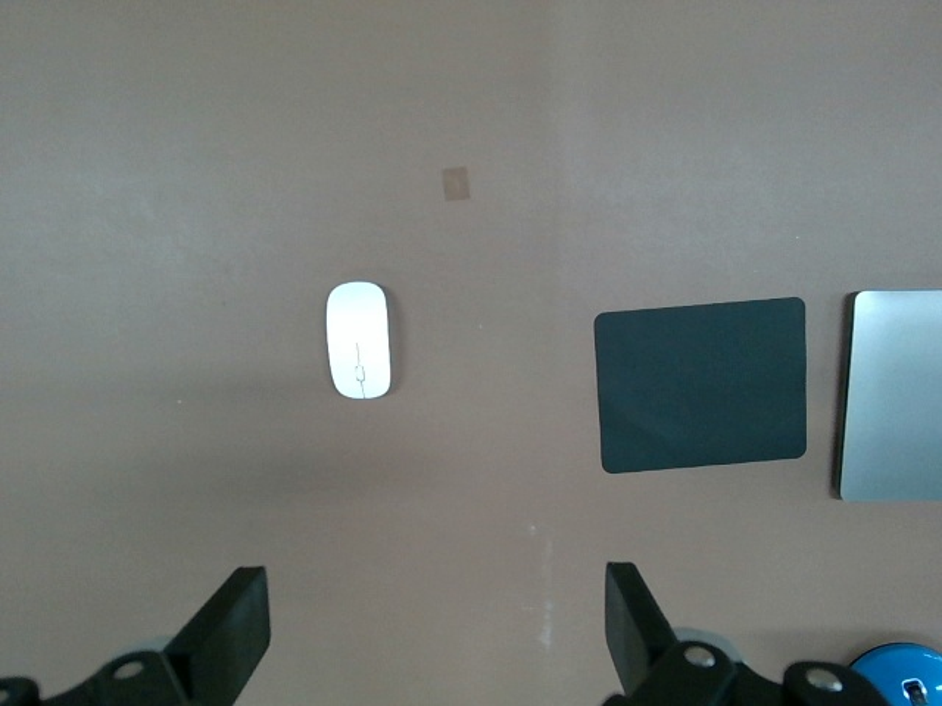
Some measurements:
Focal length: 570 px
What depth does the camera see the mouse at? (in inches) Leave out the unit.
21.3
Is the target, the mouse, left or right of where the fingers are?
left
